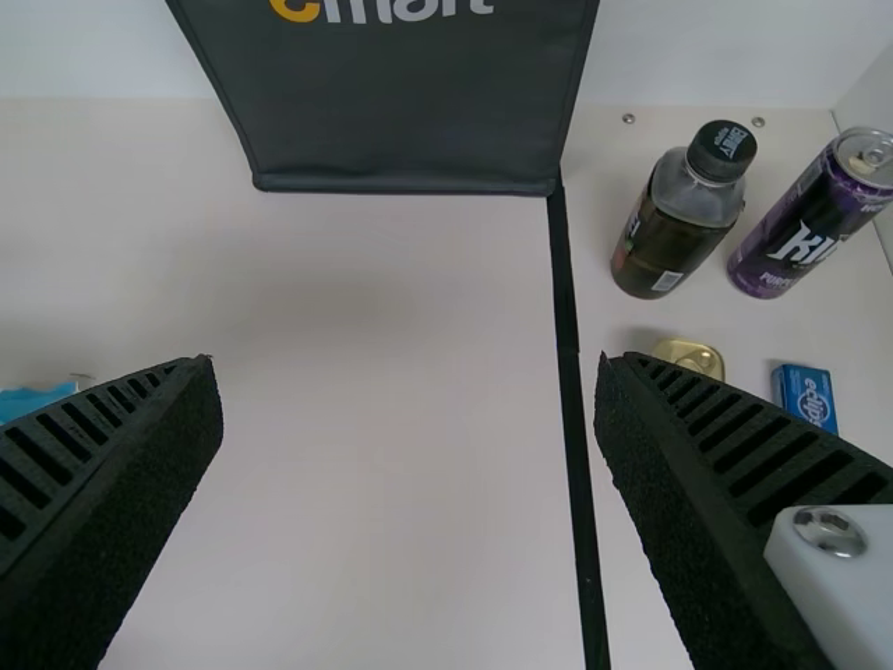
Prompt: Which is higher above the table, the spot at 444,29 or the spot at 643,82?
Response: The spot at 444,29.

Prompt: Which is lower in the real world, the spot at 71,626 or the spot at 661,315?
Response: The spot at 661,315.

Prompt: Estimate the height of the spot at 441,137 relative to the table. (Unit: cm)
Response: 6.8 centimeters.

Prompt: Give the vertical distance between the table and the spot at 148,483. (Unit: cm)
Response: 35.2 centimeters.

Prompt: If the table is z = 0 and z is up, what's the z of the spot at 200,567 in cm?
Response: 0.0 centimeters.

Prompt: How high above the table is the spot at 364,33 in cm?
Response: 16.8 centimeters.

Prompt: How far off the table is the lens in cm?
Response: 43.8 centimeters.

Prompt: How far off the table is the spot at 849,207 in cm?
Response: 13.8 centimeters.

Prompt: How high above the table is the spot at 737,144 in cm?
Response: 16.7 centimeters.

